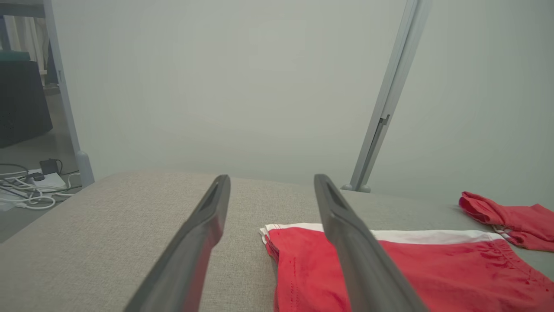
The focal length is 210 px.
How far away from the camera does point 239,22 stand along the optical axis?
1.865 feet

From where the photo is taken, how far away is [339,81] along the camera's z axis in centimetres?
63.0

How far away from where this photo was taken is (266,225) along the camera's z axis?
0.939 feet

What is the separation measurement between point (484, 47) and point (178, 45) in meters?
0.885

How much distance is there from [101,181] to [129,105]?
1.177ft

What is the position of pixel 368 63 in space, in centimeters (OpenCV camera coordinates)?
(26.6, -29.6, 60.9)

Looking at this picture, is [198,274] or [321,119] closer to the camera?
[198,274]

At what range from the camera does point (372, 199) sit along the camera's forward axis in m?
0.443

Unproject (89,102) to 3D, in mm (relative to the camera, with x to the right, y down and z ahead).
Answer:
(-598, -203, 656)

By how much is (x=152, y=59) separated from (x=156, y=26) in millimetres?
88

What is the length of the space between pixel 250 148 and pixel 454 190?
0.785m

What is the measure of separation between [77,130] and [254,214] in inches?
30.02

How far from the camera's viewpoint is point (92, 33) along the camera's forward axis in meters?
0.573

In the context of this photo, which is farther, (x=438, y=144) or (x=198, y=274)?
(x=438, y=144)

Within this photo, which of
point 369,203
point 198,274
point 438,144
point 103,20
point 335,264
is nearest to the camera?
point 198,274

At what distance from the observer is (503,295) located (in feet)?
0.633

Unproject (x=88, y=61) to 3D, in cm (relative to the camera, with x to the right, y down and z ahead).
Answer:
(-56.0, -31.0, 60.4)

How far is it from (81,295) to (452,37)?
0.932m

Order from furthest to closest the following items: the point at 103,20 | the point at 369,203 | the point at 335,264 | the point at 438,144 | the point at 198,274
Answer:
the point at 438,144 > the point at 103,20 > the point at 369,203 > the point at 335,264 > the point at 198,274

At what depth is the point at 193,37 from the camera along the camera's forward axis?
1.910ft

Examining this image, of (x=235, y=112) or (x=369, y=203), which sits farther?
(x=235, y=112)

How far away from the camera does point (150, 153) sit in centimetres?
72.9

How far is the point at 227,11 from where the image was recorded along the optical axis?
0.557 meters
